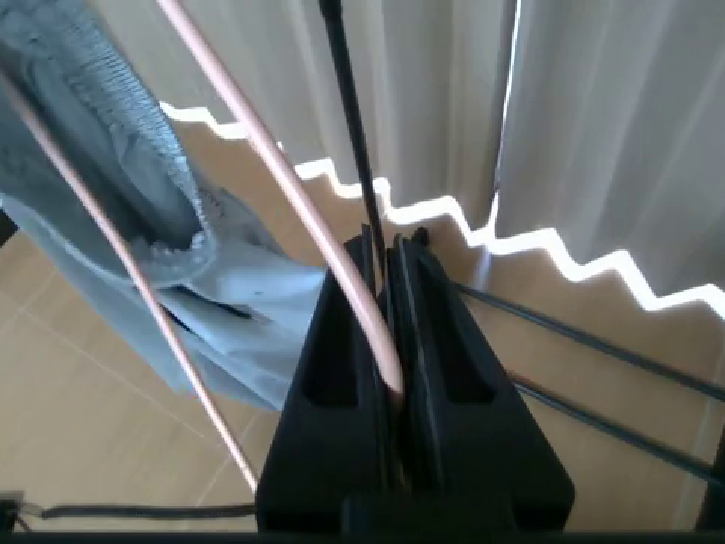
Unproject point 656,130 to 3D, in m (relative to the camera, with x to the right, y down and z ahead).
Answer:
(0.445, -0.214, 0.756)

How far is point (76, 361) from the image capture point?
4.100 feet

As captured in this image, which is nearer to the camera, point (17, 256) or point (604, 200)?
point (604, 200)

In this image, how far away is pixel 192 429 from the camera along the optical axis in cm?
111.2

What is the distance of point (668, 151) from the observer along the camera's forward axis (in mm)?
784

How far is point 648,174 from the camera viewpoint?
2.742 ft

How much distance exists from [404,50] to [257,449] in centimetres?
85.5

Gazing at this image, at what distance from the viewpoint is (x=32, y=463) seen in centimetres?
114.9

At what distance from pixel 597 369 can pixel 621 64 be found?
584mm

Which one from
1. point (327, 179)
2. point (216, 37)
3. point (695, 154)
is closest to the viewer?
point (695, 154)

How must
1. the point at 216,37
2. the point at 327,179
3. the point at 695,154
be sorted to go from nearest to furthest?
the point at 695,154 < the point at 216,37 < the point at 327,179

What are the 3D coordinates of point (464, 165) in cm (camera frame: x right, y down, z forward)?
(21.0, -22.0, 102.9)

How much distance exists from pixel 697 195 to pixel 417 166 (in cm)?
51.9

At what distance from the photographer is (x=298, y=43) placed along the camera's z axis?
926mm

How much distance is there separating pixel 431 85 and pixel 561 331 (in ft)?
1.87

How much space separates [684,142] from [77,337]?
4.601 feet

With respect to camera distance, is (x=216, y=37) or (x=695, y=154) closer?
(x=695, y=154)

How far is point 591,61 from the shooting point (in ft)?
2.35

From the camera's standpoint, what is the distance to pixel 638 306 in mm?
1047

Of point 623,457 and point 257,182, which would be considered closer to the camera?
point 623,457

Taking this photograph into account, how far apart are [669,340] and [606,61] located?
59.4cm

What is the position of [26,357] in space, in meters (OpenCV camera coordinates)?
(-0.904, 0.230, 1.284)

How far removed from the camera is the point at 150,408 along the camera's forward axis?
1.15m
